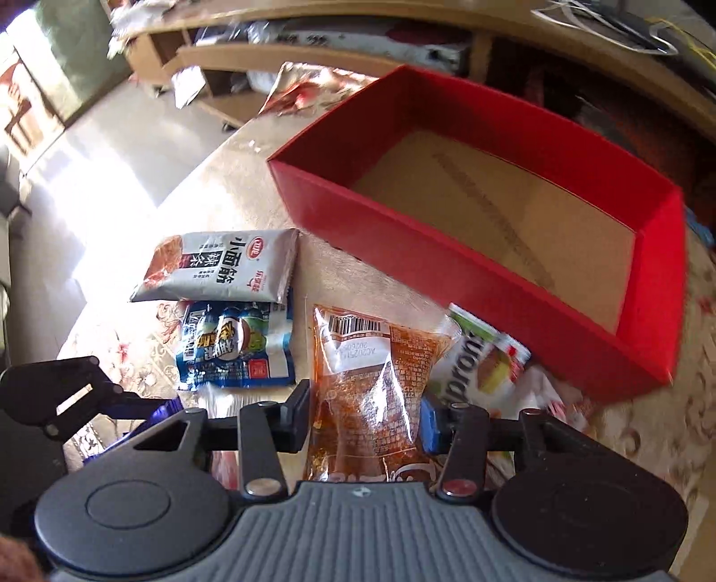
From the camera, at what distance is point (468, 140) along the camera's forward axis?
0.934 feet

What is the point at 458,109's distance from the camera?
264mm

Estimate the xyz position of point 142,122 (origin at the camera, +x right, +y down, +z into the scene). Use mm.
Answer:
(-923, -788, 1006)

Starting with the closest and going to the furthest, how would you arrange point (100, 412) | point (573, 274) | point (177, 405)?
point (100, 412) < point (177, 405) < point (573, 274)

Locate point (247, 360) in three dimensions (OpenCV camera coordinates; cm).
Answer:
(-7.5, 3.2, 20.8)

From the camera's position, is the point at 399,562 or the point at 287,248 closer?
the point at 399,562

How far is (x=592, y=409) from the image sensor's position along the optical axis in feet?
0.58

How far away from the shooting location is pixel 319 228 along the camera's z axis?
238 millimetres

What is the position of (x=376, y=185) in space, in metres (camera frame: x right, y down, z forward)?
(0.013, -0.107, 0.273)

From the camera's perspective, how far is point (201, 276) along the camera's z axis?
0.22m

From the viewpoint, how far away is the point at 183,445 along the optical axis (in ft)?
0.21

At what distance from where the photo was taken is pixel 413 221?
0.17m

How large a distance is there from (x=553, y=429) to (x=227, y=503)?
3.18 inches

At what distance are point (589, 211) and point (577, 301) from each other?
10.0 centimetres

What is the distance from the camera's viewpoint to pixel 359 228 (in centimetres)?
20.1

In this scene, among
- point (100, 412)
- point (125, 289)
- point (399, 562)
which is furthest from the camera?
point (125, 289)

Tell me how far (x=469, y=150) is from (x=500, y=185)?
0.05 meters

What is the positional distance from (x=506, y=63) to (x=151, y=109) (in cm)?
146.9

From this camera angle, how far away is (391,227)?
0.589 ft

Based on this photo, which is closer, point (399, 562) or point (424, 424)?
point (399, 562)

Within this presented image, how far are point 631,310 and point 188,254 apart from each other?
345mm

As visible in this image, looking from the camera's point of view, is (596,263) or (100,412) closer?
(100,412)

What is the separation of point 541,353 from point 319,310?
13.3 centimetres
